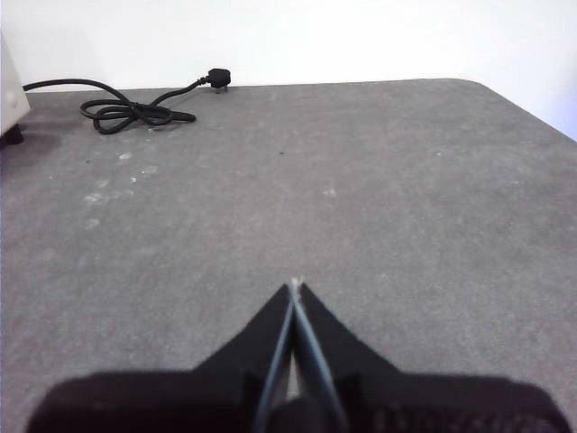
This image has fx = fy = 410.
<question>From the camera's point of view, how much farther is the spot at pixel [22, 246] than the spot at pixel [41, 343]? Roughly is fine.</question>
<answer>roughly 8 cm</answer>
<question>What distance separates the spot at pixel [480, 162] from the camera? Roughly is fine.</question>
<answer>roughly 47 cm</answer>
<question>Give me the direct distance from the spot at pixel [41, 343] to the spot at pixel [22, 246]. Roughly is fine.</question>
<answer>roughly 12 cm</answer>
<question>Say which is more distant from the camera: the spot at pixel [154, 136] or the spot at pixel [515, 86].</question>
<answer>the spot at pixel [515, 86]</answer>
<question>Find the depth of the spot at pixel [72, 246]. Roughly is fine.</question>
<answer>roughly 34 cm</answer>
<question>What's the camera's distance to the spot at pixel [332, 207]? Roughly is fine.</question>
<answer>roughly 39 cm</answer>
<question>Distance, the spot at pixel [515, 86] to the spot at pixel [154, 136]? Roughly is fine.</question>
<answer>roughly 64 cm</answer>
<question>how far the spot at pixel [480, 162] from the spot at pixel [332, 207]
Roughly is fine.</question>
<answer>roughly 20 cm</answer>
